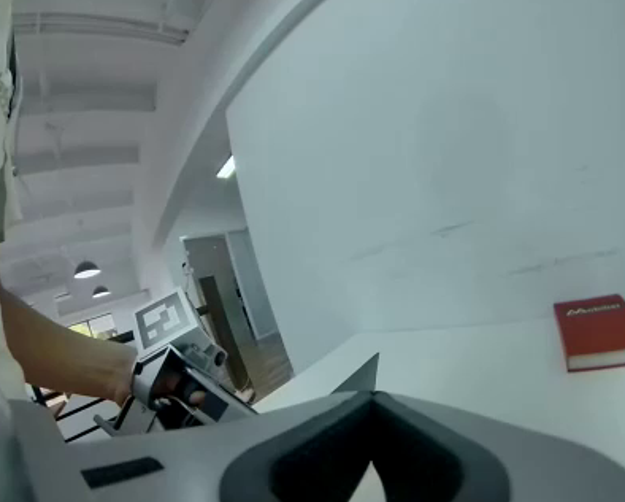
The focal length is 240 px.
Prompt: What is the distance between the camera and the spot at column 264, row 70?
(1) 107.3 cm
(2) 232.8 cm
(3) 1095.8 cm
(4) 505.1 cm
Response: 1

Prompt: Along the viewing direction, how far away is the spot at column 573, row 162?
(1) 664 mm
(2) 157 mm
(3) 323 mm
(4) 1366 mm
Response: 3

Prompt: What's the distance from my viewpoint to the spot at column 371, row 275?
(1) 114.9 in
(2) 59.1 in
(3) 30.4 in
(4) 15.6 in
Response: 3

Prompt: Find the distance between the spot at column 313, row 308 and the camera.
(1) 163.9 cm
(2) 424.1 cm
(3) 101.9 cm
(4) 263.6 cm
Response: 3

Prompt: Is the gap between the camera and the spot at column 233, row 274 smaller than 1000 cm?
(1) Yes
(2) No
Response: 1

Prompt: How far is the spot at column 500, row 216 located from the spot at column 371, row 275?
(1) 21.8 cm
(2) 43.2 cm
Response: 2

